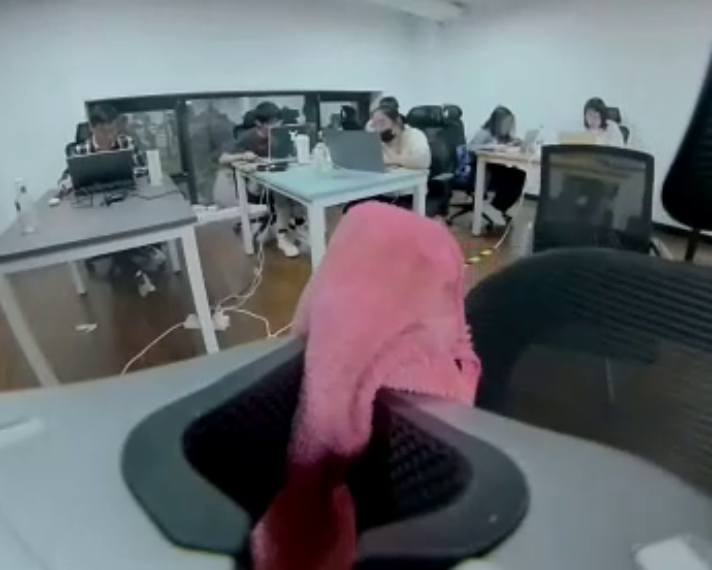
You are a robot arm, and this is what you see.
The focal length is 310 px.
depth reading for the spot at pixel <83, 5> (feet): 4.6
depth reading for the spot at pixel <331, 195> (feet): 4.5
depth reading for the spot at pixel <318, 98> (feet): 10.5
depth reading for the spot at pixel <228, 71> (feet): 8.0
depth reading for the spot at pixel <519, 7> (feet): 7.9
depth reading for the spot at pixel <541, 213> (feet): 3.9
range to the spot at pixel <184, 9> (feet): 6.2
